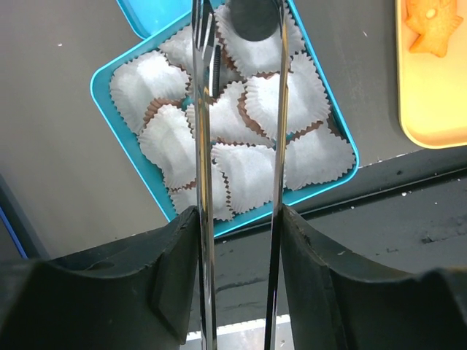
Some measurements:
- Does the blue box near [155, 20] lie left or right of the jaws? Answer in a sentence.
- Horizontally, the blue box near [155, 20] is offset from the gripper to the left.
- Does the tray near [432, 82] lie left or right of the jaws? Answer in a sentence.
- Horizontally, the tray near [432, 82] is offset from the gripper to the right.
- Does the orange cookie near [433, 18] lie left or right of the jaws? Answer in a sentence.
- Horizontally, the orange cookie near [433, 18] is offset from the gripper to the right.
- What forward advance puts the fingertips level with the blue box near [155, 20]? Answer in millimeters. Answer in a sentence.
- Projected onto the approach axis, the distance from the fingertips to the blue box near [155, 20] comes to 213 mm.
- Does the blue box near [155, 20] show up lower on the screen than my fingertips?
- No.
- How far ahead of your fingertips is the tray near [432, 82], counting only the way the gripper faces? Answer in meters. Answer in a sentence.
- To be level with the tray near [432, 82], the gripper must still advance 0.153 m.
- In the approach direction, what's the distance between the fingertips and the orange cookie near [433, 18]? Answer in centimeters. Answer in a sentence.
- The forward distance from the fingertips along the approach axis to the orange cookie near [433, 18] is 16.9 cm.
